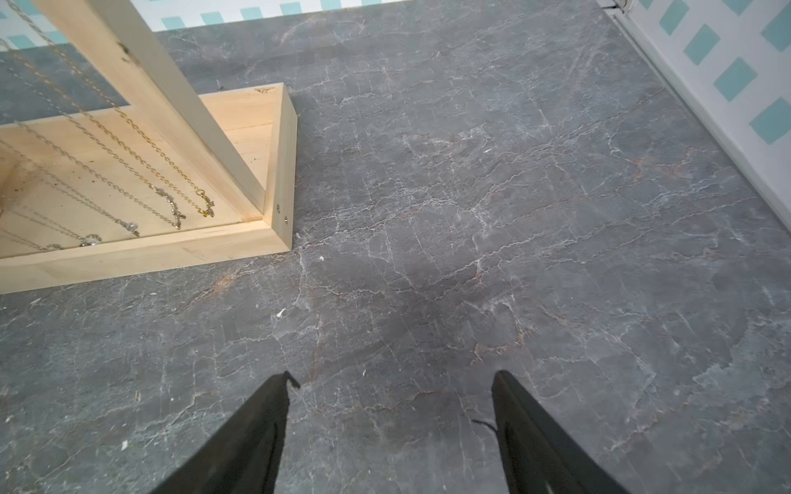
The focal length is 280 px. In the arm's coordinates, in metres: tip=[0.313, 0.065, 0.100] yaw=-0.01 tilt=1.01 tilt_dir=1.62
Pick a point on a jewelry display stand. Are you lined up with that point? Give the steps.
Jewelry display stand: pixel (179, 120)
Going straight down, the gripper lands at: (402, 406)
Offset right in the image ~ -0.100 m
Offset up in the image ~ 0.106 m
Image right, in the arm's axes = (cos(yaw), sin(yaw)) = (cos(-0.01), sin(-0.01)) = (1.000, -0.010)
Image up, in the arm's axes = (-sin(yaw), cos(yaw)) = (0.010, 1.000)
Move = offset right * image right + offset up * image up = -0.100 * (1.000, -0.010) + 0.106 * (0.010, 1.000) = (-0.099, 0.107) m
New position = tip + move = (0.313, 0.065) + (-0.099, 0.107) = (0.214, 0.172) m
Distance to move = sqrt((-0.099)**2 + 0.107**2) = 0.146 m
Lined up (within 0.02 m)? 0.146 >= 0.02, so no
